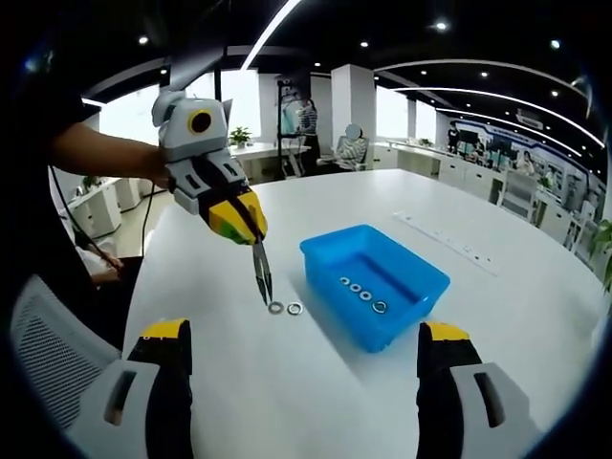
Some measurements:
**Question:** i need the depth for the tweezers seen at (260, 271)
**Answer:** 19.1 cm

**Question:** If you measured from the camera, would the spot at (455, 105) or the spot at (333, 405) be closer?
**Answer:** the spot at (333, 405)

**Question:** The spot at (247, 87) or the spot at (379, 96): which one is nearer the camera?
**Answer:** the spot at (247, 87)

